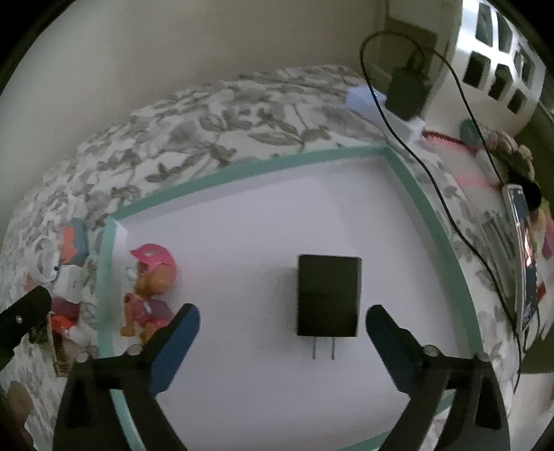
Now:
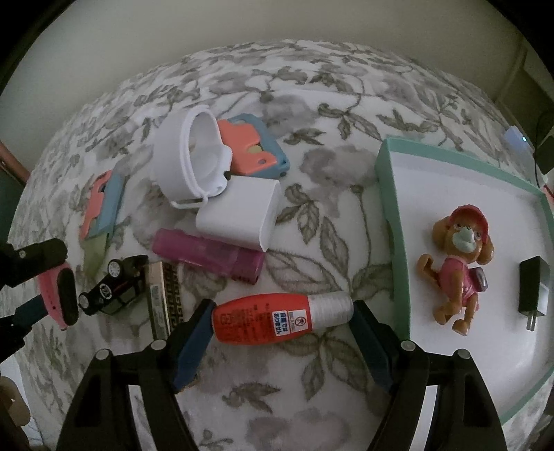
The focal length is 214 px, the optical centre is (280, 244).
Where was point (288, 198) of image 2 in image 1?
[87, 270]
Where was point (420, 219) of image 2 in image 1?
hidden
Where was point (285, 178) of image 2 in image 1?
[88, 256]
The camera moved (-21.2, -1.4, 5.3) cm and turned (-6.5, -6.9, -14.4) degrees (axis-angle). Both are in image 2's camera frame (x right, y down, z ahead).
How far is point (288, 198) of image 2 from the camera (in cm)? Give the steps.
Same point in image 1: (87, 270)
Lens distortion: too large to triangulate
Depth by eye ~ 14.8 cm
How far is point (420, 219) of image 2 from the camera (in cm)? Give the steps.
Same point in image 1: hidden, so can't triangulate
Depth by eye ~ 13.2 cm
